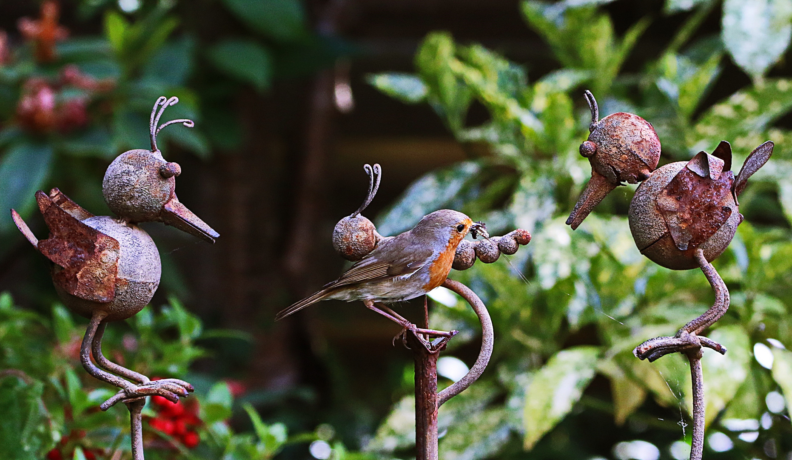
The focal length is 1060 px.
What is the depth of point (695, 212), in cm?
60.2
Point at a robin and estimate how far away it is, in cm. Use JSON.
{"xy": [400, 266], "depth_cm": 64.0}
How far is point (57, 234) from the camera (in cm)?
61.5
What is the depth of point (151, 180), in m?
0.615
